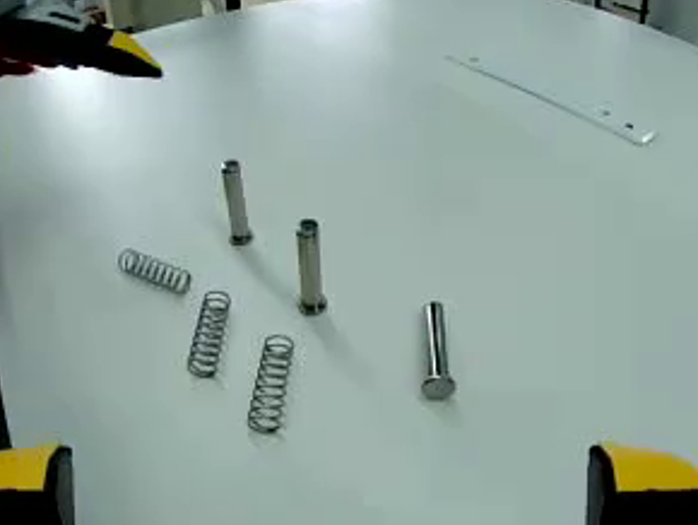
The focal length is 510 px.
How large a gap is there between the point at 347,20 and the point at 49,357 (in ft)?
2.360

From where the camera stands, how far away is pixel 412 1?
90.9 cm

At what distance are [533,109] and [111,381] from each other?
47.4 cm

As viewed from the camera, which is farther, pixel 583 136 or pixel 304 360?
pixel 583 136

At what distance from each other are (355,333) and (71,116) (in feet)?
1.472

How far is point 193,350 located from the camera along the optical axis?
26.1cm

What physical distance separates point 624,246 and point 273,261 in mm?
249

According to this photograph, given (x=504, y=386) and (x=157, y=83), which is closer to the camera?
(x=504, y=386)

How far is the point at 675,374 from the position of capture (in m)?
0.245

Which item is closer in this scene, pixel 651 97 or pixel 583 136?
pixel 583 136

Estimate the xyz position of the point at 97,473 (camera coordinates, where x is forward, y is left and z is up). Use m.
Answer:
(0.206, 0.118, -0.103)

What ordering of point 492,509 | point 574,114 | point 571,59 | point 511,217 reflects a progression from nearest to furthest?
point 492,509 < point 511,217 < point 574,114 < point 571,59

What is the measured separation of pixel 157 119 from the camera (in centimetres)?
49.1

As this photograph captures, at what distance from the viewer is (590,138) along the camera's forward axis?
1.500 feet

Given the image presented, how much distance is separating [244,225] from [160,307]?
78mm

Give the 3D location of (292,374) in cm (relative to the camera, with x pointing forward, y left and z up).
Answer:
(25.6, 2.9, -5.8)

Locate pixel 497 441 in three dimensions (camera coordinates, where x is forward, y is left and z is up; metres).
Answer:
(0.225, -0.070, -0.087)

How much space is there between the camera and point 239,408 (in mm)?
241

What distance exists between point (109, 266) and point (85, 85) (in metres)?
0.405

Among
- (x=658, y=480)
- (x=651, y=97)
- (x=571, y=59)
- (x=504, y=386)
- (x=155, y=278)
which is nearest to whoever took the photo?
(x=658, y=480)

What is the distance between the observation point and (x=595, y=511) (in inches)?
3.58

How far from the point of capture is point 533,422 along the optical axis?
0.232 metres

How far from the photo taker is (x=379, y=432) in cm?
23.1
